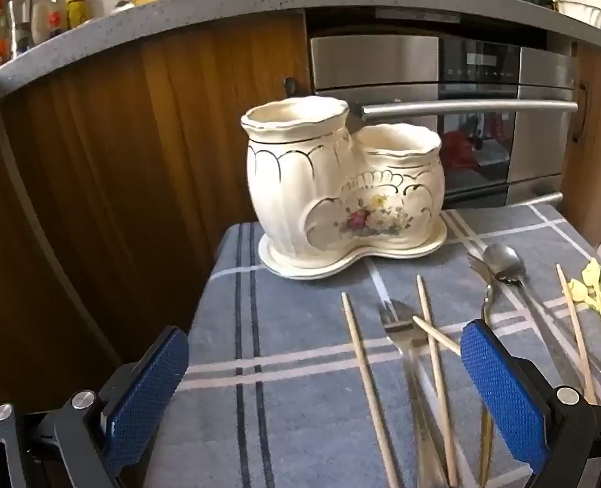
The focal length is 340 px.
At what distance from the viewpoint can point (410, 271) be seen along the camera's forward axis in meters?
0.305

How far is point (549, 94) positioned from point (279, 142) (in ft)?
2.033

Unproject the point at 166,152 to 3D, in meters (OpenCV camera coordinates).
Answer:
(-0.185, -0.123, 0.423)

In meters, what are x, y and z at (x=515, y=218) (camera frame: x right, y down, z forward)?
(0.261, -0.030, 0.350)

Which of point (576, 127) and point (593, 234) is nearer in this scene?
point (576, 127)

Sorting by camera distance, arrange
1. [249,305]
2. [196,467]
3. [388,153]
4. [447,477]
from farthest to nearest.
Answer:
[249,305] > [388,153] > [196,467] > [447,477]

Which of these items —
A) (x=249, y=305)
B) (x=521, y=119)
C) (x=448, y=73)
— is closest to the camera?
(x=249, y=305)

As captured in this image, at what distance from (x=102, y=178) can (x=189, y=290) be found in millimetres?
240

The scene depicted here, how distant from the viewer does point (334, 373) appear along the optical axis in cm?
22.8

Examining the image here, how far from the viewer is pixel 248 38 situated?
1.199 ft

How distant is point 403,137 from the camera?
0.974ft

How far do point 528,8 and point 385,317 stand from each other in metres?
0.557

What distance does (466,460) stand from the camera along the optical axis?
155mm

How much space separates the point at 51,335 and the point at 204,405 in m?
0.398

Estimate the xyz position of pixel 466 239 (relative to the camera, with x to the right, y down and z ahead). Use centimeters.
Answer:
(17.9, -0.4, 33.2)

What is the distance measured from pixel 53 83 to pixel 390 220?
45.8 centimetres

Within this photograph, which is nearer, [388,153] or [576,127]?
[388,153]

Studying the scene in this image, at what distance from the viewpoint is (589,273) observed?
0.238 metres

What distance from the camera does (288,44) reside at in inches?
14.98

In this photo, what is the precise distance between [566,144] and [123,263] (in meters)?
0.936

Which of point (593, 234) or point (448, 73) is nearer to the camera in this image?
point (448, 73)

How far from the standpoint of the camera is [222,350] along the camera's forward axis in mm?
256

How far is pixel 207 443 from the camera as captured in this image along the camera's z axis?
0.189 metres
